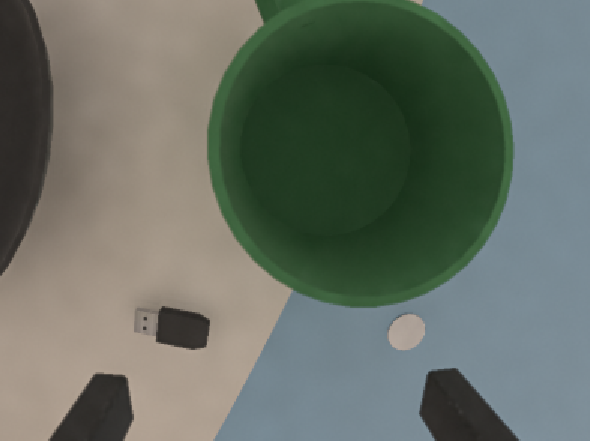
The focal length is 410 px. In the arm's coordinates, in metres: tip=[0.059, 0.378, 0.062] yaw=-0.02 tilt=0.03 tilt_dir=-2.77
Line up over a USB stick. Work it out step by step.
USB stick: at (173, 326)
Where the gripper would land: (275, 299)
Error right in the image ≈ -0.048 m
Error up in the image ≈ -0.012 m
Image right, in the arm's axes = (cos(yaw), sin(yaw)) = (cos(-0.02), sin(-0.02)) = (1.000, -0.020)
Image up, in the arm's axes = (-sin(yaw), cos(yaw)) = (0.020, 1.000)
Move = error right × image right + error up × image up = -0.048 × (1.000, -0.020) + (-0.012) × (0.020, 1.000) = (-0.048, -0.011) m
New position = tip + move = (0.059, 0.378) + (-0.048, -0.011) = (0.011, 0.367) m
Distance to move = √((-0.048)² + (-0.011)²) = 0.049 m
Already lined up (within 0.02 m)? 0.049 ≥ 0.02, so no
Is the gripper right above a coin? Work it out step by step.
Coin: at (406, 330)
Where the gripper would land: (275, 299)
Error right in the image ≈ 0.066 m
Error up in the image ≈ -0.019 m
Image right, in the arm's axes = (cos(yaw), sin(yaw)) = (cos(-0.02), sin(-0.02)) = (1.000, -0.020)
Image up, in the arm's axes = (-sin(yaw), cos(yaw)) = (0.020, 1.000)
Move = error right × image right + error up × image up = 0.066 × (1.000, -0.020) + (-0.019) × (0.020, 1.000) = (0.066, -0.020) m
New position = tip + move = (0.059, 0.378) + (0.066, -0.020) = (0.125, 0.358) m
Distance to move = √(0.066² + (-0.020)²) = 0.069 m
Lined up (within 0.02 m)? 0.069 ≥ 0.02, so no
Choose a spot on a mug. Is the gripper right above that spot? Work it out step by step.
Mug: at (358, 144)
Where the gripper would land: (275, 299)
Error right in the image ≈ 0.036 m
Error up in the image ≈ 0.072 m
Image right, in the arm's axes = (cos(yaw), sin(yaw)) = (cos(-0.02), sin(-0.02)) = (1.000, -0.020)
Image up, in the arm's axes = (-sin(yaw), cos(yaw)) = (0.020, 1.000)
Move = error right × image right + error up × image up = 0.036 × (1.000, -0.020) + 0.072 × (0.020, 1.000) = (0.037, 0.071) m
New position = tip + move = (0.059, 0.378) + (0.037, 0.071) = (0.096, 0.449) m
Distance to move = √(0.037² + 0.071²) = 0.080 m
Lined up (within 0.02 m)? 0.080 ≥ 0.02, so no
